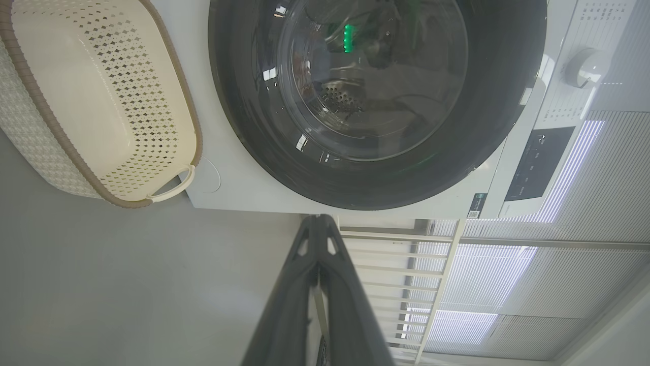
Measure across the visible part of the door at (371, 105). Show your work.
Physical span ≈ 43.5 cm
Endpoints: (221, 105), (518, 105)
Apparent span = 518 − 221 = 297 px
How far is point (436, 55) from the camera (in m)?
0.362
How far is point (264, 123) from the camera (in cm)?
40.9
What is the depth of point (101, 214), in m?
0.407
